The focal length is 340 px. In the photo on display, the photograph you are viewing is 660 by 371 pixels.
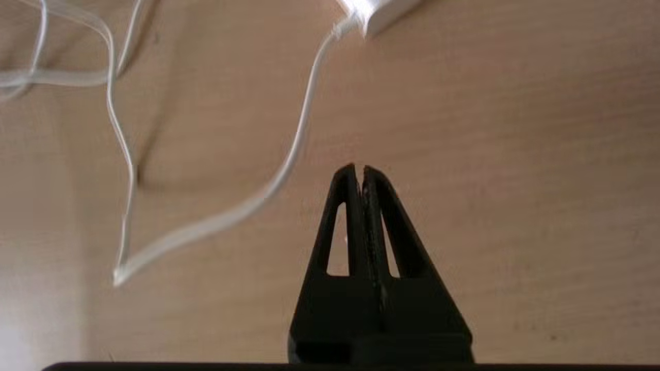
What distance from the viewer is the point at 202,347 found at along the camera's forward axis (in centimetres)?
20.1

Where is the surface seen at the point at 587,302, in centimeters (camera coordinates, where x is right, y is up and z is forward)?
(15.3, -6.7, 19.8)

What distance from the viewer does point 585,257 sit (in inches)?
7.89

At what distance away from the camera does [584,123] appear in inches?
8.13

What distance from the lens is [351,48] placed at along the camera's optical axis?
0.685 ft

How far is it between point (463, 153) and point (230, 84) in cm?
15.2

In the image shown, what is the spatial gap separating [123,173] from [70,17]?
109mm

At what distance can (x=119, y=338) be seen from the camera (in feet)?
0.667

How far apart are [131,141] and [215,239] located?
82 millimetres

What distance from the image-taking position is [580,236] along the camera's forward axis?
202 millimetres

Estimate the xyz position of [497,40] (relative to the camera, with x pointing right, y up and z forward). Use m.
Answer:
(0.105, 0.095, 0.209)

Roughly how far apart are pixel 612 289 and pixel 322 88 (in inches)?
8.45

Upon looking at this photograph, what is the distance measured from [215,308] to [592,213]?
0.783 feet

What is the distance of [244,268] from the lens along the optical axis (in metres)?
0.202

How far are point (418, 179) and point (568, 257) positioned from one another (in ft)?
0.336

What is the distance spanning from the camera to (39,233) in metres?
0.208

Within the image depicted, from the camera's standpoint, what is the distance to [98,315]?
204 mm

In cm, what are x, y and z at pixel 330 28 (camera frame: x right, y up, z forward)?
(-0.1, 10.3, 20.9)
